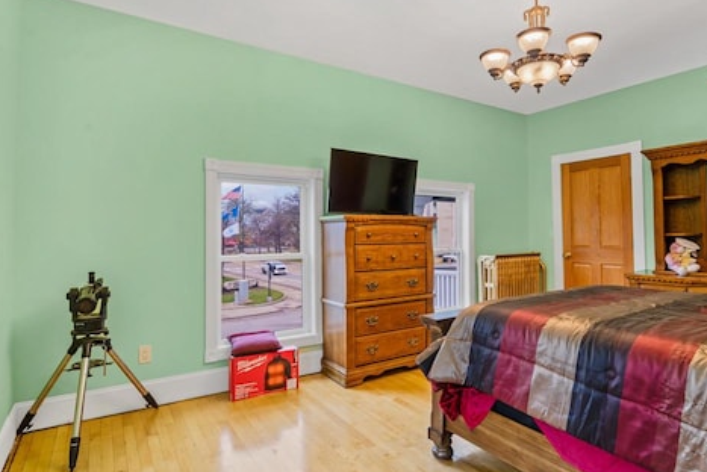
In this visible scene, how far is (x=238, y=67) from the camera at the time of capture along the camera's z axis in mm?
3338

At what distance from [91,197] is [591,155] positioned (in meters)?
4.77

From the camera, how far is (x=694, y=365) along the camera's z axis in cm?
128

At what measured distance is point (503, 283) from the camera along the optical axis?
4688mm

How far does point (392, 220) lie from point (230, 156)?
141 cm

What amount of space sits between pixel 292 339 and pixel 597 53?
3.60m

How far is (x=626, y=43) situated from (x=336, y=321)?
3.30 metres

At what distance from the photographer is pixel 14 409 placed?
8.63 ft

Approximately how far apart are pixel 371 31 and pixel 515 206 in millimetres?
3012

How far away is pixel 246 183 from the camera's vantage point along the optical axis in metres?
3.50

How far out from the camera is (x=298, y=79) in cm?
360

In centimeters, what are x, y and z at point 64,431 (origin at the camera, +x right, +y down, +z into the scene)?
(-174, 118, 269)

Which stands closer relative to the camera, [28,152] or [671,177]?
[28,152]

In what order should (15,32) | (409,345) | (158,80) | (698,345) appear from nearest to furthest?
1. (698,345)
2. (15,32)
3. (158,80)
4. (409,345)

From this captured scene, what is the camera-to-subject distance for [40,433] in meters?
2.67

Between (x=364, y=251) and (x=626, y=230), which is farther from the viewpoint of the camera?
(x=626, y=230)

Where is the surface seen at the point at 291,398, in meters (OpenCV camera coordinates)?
(-0.44, 1.17, 3.12)

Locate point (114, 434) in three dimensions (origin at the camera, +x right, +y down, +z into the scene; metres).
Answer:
(-1.42, 1.18, 2.64)

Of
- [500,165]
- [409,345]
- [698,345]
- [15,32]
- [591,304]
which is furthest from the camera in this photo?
[500,165]

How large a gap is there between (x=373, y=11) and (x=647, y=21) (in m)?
2.03

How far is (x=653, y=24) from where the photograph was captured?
2930mm

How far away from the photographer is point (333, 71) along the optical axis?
12.4 ft

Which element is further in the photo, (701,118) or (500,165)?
(500,165)
